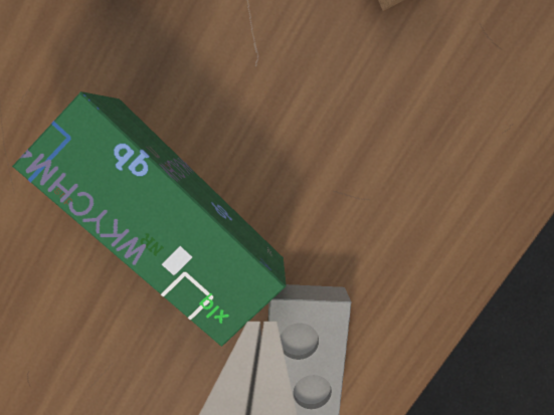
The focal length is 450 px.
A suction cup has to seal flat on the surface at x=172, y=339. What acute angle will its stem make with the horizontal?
about 90°
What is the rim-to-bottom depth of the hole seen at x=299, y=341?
about 0.005 m
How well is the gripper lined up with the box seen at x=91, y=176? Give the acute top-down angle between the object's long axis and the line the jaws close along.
about 46°
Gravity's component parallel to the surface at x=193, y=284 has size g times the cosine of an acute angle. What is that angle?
about 90°
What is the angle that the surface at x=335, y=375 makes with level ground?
about 0°
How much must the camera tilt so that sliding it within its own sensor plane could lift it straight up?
about 80°
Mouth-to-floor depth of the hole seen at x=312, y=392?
about 0.005 m
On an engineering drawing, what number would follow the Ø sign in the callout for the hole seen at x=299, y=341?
about 0.020 m
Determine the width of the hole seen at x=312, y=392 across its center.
about 0.020 m
